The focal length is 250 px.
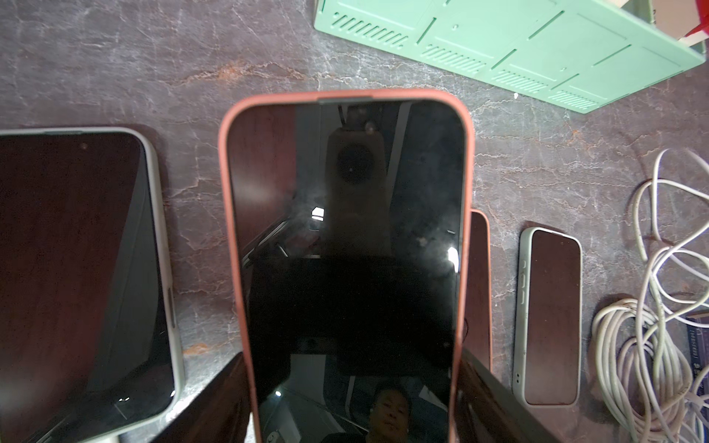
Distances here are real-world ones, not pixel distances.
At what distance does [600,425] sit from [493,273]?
0.648 ft

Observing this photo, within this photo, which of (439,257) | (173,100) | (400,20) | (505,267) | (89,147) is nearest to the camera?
(439,257)

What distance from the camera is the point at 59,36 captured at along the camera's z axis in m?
0.142

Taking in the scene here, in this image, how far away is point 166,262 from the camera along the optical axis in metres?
0.142

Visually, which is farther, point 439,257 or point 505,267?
point 505,267

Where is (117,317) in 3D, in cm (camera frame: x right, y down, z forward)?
(-12.2, 4.8, 13.0)

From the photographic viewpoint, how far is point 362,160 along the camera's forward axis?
7.3 cm

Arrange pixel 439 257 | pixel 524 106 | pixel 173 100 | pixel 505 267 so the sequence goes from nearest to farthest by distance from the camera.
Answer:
pixel 439 257
pixel 173 100
pixel 505 267
pixel 524 106

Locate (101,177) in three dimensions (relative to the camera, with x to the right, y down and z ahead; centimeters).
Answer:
(-13.4, -2.1, 13.3)

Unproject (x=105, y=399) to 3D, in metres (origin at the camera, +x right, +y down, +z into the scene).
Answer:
(-0.125, 0.085, 0.125)

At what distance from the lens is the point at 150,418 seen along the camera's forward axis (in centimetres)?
13.1

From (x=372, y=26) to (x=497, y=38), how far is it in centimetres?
10.0

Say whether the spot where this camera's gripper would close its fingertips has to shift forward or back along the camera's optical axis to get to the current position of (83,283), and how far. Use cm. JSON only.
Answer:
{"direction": "forward", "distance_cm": 3.1}

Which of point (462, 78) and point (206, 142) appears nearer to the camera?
point (206, 142)

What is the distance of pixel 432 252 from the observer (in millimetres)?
77

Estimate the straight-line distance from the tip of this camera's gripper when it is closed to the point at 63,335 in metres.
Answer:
0.145

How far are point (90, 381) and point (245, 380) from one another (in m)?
0.105

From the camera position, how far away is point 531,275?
0.749 ft

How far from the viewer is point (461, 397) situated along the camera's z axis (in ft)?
0.275

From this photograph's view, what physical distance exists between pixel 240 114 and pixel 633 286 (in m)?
0.443

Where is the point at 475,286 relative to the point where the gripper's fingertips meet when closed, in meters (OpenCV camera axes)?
(0.102, 0.002, 0.111)

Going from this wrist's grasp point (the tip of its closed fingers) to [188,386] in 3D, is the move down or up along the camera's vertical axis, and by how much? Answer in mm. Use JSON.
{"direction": "down", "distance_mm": 41}

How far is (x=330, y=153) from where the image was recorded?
7.3 centimetres

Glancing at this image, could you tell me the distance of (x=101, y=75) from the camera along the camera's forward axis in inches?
5.76

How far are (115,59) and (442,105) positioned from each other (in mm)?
196

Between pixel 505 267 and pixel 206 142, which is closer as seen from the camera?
pixel 206 142

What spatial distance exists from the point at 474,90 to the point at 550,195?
0.132 meters
